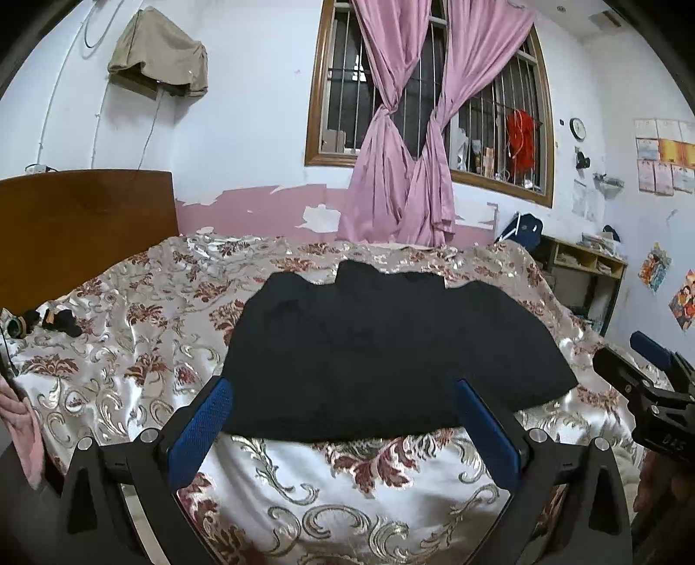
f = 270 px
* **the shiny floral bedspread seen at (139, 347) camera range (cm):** 46.2
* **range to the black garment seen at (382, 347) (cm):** 31.5
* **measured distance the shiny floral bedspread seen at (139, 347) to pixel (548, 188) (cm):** 234.9
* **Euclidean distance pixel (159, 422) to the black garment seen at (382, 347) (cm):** 28.8
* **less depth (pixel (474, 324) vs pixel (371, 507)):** pixel (371, 507)
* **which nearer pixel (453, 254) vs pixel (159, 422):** pixel (159, 422)
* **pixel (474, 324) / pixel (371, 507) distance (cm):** 28.7
